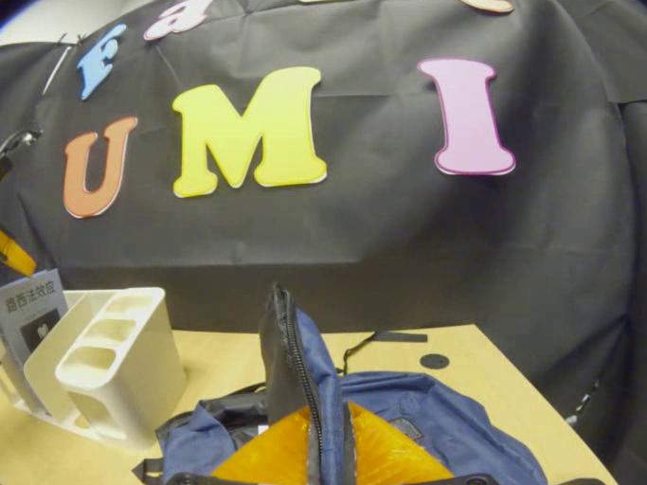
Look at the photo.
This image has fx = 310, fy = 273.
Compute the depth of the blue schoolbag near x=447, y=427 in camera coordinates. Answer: Roughly 26.6 cm.
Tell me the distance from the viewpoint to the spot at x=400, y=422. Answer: Roughly 29.3 cm.
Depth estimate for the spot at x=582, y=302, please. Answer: Roughly 51.4 cm.
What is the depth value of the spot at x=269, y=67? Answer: Roughly 60.6 cm.
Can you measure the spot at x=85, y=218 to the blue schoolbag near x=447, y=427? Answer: Roughly 99.7 cm.
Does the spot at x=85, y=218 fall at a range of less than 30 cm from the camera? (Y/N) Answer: N.
